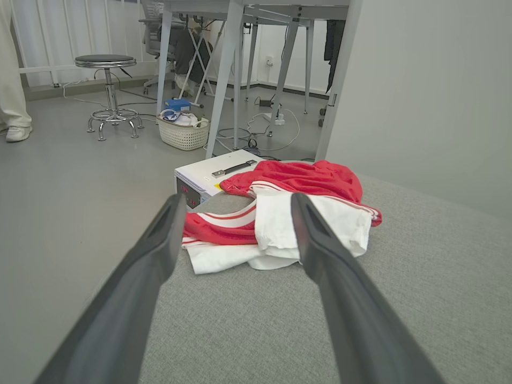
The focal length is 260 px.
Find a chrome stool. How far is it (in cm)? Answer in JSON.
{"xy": [113, 114], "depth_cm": 162.3}
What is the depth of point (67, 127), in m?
1.896
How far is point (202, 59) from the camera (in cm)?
237.8
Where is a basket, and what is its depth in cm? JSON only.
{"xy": [185, 137], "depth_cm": 142.3}
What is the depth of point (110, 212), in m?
0.998
